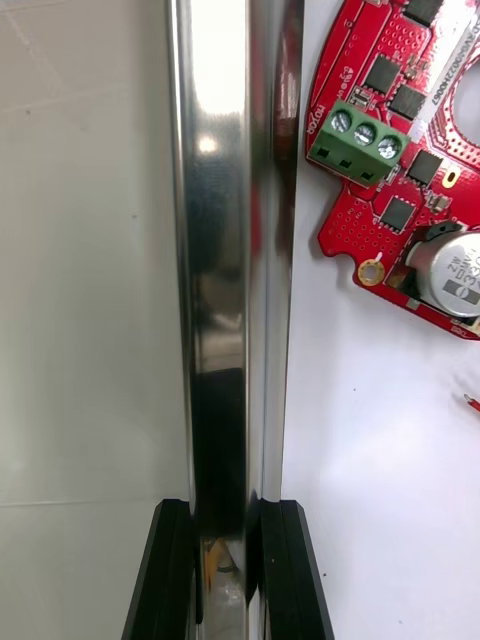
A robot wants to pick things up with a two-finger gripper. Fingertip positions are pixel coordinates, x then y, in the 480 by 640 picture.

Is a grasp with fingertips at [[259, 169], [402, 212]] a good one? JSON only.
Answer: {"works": false, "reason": "slips"}

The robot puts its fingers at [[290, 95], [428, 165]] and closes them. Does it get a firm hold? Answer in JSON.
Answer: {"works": true}

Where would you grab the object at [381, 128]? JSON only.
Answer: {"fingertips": [[286, 112], [414, 184]]}

